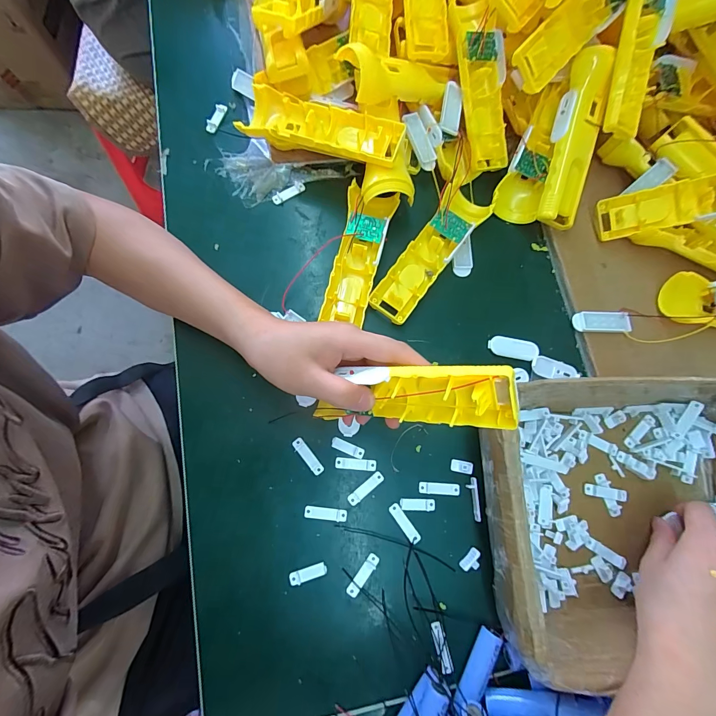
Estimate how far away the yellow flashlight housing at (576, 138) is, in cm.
35.5
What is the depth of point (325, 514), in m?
0.31
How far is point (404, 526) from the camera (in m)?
0.32
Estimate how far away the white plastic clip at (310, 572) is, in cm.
30.3
